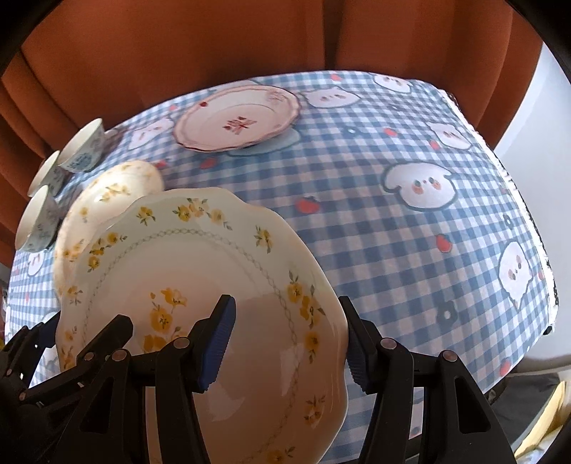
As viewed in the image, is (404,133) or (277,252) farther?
(404,133)

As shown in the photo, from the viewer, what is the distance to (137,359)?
64 mm

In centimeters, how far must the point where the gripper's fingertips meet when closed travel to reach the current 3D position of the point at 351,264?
8.5

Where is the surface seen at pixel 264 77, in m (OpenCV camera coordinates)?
(-0.037, -0.330, 0.340)

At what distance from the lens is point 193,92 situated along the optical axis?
1.164 feet

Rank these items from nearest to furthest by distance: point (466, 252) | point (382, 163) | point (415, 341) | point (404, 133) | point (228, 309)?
point (228, 309)
point (415, 341)
point (466, 252)
point (382, 163)
point (404, 133)

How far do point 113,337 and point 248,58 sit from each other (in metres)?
0.471

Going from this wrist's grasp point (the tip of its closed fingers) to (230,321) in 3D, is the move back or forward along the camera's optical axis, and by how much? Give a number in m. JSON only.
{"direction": "back", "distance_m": 0.025}

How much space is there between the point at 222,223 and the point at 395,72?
1.767 ft

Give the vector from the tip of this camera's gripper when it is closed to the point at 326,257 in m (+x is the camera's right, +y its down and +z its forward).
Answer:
(0.037, -0.026, 0.062)

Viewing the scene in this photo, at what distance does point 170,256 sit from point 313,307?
0.332 feet

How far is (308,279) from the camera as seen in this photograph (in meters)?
0.102

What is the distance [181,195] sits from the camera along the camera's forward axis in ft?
0.427

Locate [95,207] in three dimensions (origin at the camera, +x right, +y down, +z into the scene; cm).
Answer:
(-26.1, -5.2, 21.9)

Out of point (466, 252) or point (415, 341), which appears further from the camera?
point (466, 252)

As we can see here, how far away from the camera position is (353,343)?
0.264 feet

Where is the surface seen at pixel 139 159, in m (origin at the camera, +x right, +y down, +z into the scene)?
(-0.231, -0.138, 0.277)

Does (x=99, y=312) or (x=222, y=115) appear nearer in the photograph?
(x=99, y=312)

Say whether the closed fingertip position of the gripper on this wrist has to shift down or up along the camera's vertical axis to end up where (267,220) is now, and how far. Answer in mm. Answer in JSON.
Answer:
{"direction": "up", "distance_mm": 49}

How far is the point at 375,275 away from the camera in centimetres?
18.1

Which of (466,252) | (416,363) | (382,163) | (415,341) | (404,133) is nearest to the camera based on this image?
(416,363)

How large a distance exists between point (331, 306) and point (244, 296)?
5.3 cm

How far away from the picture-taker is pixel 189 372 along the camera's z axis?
0.063 meters

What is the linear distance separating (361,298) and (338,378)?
10.5 cm

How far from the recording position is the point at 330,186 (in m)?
0.224

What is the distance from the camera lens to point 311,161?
24.2 cm

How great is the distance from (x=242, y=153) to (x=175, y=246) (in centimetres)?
16.8
